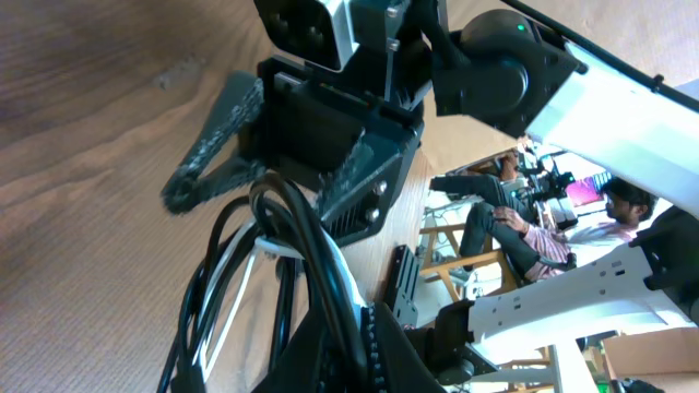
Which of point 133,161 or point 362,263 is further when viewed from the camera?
point 362,263

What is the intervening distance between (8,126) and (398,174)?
0.284 meters

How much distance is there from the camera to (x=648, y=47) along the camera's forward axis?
0.671m

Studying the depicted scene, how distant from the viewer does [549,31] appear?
8.67 inches

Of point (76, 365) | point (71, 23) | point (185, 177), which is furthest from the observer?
point (71, 23)

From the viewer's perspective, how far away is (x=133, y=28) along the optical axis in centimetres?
35.6

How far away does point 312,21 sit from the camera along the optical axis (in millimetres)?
142

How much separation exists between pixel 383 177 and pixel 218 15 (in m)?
0.421

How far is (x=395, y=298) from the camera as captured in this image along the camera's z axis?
22.24 inches

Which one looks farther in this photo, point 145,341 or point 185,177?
point 145,341

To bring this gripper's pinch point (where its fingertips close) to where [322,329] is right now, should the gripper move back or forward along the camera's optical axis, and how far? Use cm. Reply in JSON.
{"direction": "back", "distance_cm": 1.9}

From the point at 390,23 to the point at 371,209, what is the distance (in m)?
0.089

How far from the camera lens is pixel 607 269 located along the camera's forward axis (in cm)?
33.6

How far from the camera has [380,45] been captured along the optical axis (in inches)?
6.03

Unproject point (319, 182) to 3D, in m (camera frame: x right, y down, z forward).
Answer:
(-0.019, -0.009, 0.213)

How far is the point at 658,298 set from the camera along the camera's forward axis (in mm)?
295

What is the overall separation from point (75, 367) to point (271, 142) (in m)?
0.212

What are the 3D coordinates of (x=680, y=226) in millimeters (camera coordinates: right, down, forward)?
(282, 25, 300)

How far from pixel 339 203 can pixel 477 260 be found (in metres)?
1.871

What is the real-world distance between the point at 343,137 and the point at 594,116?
0.163 m

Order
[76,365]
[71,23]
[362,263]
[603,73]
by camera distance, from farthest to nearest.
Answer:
[362,263]
[71,23]
[76,365]
[603,73]

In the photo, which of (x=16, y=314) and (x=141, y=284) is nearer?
(x=16, y=314)

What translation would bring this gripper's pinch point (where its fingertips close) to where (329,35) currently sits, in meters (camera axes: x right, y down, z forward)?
(-0.008, -0.099, 0.048)

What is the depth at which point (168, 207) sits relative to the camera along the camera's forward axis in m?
0.162

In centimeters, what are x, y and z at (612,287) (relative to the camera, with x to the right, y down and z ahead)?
(23.9, 8.3, 32.3)

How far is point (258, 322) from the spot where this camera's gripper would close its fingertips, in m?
0.314

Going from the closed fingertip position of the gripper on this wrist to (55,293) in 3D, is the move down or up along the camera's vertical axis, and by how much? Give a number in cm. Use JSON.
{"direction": "down", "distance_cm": 3.4}
